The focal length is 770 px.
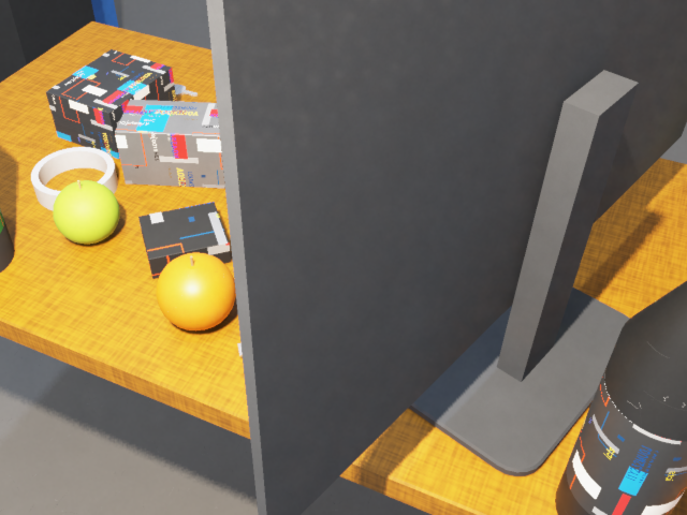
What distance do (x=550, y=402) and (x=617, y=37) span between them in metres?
0.30

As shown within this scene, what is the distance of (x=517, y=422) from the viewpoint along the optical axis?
645mm

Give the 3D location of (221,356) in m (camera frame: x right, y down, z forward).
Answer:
(-0.111, 0.090, 0.699)

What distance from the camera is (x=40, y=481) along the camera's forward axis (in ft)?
4.85

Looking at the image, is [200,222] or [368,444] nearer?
[368,444]

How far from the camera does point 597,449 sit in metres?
0.52

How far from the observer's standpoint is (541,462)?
0.62m

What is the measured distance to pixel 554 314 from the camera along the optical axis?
0.65m

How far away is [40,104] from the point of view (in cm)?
100.1

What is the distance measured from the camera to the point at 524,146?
1.611ft

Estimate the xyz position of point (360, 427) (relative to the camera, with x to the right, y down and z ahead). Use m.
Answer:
(0.011, 0.111, 0.503)

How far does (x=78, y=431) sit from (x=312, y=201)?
4.576 feet

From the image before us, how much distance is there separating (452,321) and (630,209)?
0.42 m

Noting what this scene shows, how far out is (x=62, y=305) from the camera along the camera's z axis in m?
0.74

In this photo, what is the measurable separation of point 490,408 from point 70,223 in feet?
1.45
